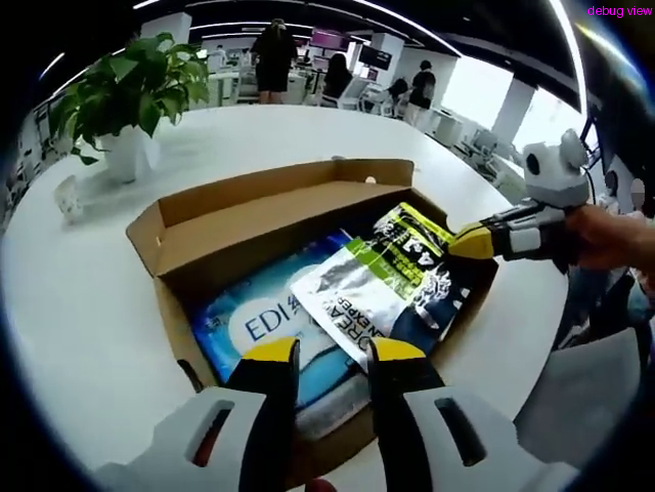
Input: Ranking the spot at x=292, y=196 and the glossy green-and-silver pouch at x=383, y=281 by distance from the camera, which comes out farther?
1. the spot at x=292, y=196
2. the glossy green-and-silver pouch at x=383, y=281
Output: 1
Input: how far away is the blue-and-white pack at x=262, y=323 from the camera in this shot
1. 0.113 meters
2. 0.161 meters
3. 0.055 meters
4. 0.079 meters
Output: 2
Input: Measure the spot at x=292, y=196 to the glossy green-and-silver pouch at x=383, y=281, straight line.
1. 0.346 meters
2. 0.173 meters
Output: 2
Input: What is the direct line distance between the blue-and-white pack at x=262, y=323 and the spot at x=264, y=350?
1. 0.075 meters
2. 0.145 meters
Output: 1
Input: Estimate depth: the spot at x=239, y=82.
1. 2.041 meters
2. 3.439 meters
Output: 1
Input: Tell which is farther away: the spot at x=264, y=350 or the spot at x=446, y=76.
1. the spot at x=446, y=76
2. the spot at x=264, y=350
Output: 1
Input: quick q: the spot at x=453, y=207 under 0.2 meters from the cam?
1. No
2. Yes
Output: 1
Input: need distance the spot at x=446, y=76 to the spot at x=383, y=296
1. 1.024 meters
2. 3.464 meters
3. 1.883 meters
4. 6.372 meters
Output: 4
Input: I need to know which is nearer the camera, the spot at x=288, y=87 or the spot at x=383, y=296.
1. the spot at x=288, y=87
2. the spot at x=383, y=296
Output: 2
